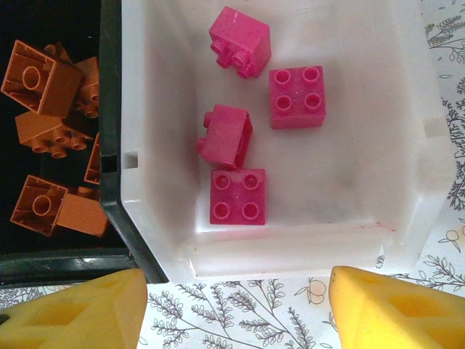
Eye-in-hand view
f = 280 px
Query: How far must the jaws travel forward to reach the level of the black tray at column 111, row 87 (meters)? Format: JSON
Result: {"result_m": 0.056}
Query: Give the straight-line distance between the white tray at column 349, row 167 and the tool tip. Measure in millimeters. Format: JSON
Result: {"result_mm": 112}
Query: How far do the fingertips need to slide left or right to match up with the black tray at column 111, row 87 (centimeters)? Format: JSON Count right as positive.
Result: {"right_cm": -5.4}
